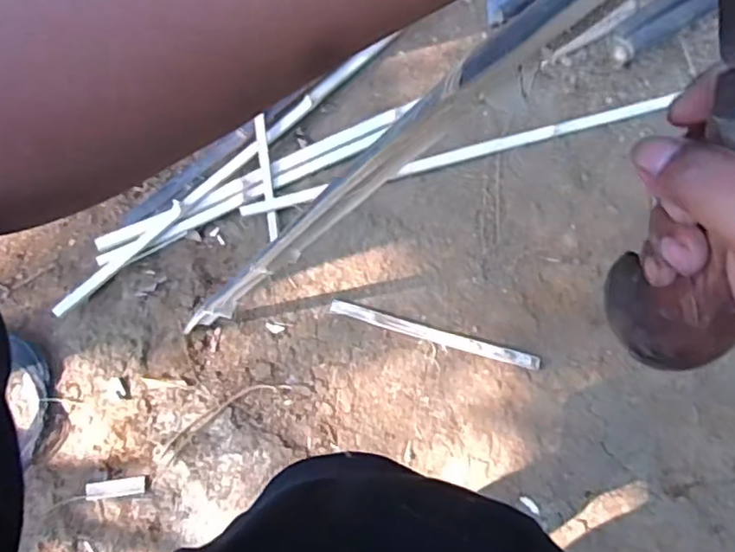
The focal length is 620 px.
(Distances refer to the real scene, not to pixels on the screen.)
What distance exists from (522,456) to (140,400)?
87.2 cm

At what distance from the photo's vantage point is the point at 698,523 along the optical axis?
1.319 m

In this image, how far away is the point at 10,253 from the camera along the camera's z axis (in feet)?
4.988

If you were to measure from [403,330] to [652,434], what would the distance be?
596 millimetres

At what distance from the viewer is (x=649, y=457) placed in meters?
1.355

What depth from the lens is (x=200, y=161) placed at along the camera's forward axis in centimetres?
156.7

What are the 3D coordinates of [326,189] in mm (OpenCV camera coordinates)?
(-106, -221, 1584)

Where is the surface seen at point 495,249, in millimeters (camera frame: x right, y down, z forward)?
(311, -64, 1493)

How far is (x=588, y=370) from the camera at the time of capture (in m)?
1.413

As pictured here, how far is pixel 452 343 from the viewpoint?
142.1 centimetres

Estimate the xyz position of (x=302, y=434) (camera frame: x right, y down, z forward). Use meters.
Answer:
(-0.147, 0.357, 1.386)

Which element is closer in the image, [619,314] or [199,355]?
[619,314]

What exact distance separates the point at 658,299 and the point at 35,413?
1.472 m

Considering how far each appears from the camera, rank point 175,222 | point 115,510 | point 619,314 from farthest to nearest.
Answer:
point 175,222 → point 115,510 → point 619,314

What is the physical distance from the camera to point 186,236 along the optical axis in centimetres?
151.7

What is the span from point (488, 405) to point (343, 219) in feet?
1.867

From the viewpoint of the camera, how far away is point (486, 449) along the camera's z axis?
53.55 inches

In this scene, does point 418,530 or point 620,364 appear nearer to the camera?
point 418,530

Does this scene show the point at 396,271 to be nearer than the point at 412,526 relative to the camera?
No

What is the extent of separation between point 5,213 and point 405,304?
1.309 m

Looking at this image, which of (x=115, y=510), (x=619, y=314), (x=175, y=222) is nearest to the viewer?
(x=619, y=314)

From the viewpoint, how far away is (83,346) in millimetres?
1463

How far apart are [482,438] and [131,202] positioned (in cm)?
104.0
